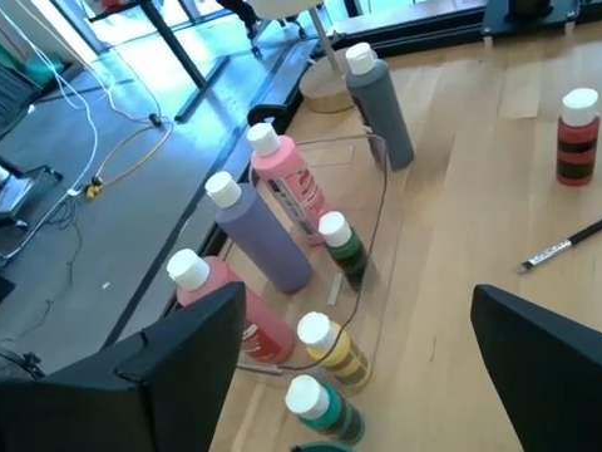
How far would I have to move to get from the surface at (53,45) to the surface at (98,162) in a straight line (metres)?

2.25 metres

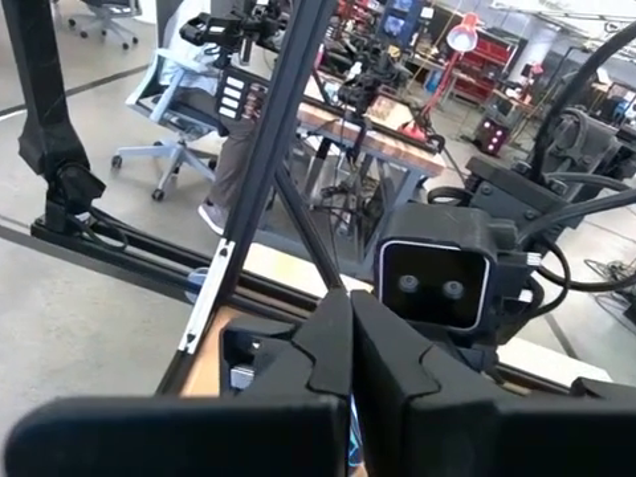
How far would I have to move to get from the surface at (224,33) to the surface at (198,372) in a straight line (metres)?

1.47 metres

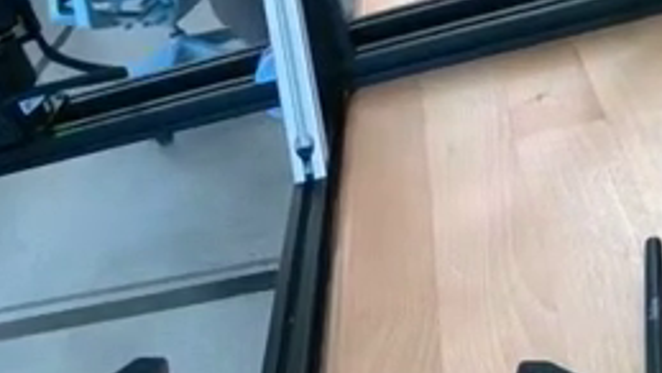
How far would I have to move to get from the surface at (269,220) to the surface at (26,330) in a straight line (metres)?

0.63 metres

